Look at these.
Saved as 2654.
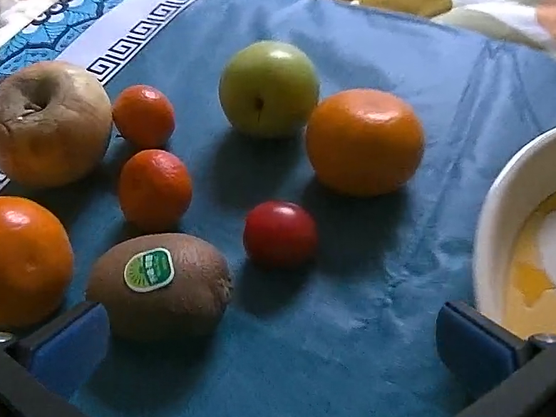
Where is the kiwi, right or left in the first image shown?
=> left
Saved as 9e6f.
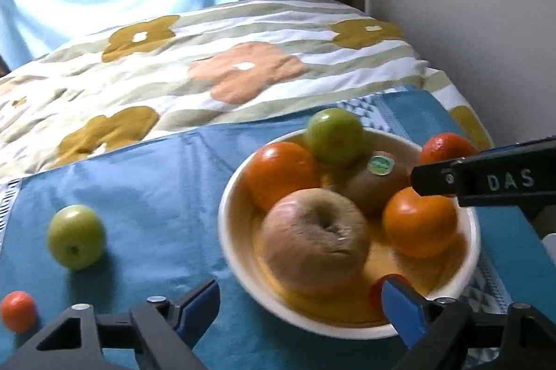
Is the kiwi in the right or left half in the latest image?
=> right
